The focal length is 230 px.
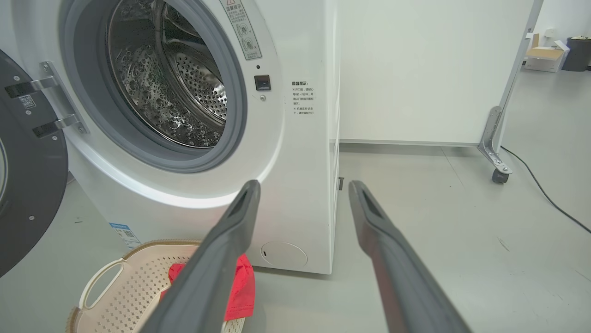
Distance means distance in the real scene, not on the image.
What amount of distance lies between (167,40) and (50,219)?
54.3 centimetres

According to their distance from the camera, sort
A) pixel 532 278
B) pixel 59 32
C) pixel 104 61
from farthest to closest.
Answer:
pixel 532 278, pixel 104 61, pixel 59 32

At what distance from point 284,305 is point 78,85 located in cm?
55.2

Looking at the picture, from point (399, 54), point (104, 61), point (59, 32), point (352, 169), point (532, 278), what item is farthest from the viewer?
point (352, 169)

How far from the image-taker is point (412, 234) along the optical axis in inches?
24.03

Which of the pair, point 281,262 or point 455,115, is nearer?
point 281,262

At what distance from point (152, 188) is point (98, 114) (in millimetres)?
157

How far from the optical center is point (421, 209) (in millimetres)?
684

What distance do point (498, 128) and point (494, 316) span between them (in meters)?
0.66

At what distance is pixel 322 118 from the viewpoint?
0.994ft

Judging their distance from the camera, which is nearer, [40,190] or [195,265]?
[195,265]

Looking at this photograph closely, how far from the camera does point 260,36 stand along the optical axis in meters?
0.27

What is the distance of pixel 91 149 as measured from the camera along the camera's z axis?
0.43m

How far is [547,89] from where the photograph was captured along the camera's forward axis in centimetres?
146.8

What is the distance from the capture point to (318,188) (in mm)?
372

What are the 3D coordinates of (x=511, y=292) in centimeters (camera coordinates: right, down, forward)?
(46.5, 24.2, 46.2)

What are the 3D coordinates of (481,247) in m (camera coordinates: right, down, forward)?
(0.472, 0.170, 0.560)

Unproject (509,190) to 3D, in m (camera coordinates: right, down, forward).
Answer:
(0.696, 0.034, 0.714)

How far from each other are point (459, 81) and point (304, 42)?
704mm

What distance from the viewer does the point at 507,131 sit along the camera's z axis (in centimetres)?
103.8

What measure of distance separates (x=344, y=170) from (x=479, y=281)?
523 millimetres

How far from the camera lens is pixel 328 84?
281mm

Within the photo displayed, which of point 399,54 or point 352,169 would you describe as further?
point 352,169
